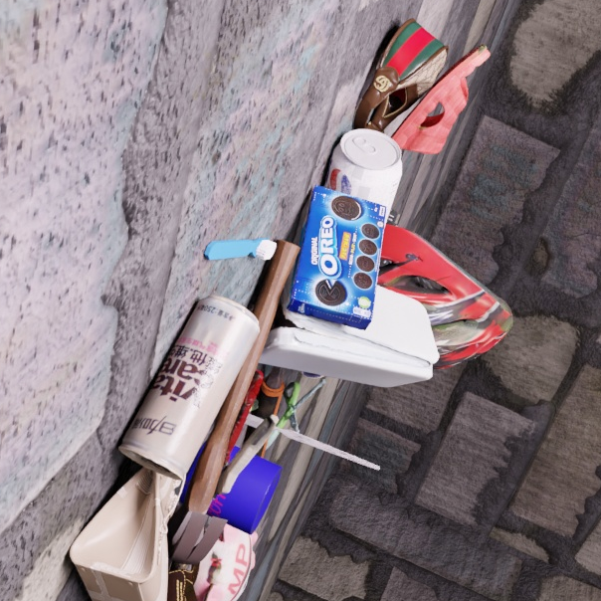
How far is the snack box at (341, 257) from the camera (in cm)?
92.0
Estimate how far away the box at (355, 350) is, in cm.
98.0
